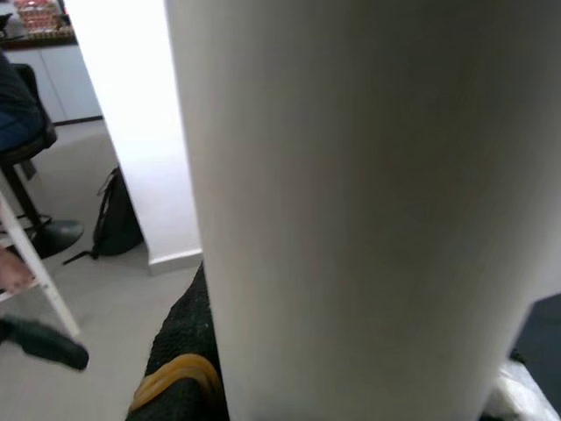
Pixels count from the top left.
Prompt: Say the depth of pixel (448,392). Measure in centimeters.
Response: 5.6 cm

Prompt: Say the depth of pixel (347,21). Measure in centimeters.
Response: 3.9 cm

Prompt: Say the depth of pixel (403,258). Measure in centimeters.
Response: 4.5 cm

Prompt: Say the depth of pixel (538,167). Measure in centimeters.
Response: 4.3 cm

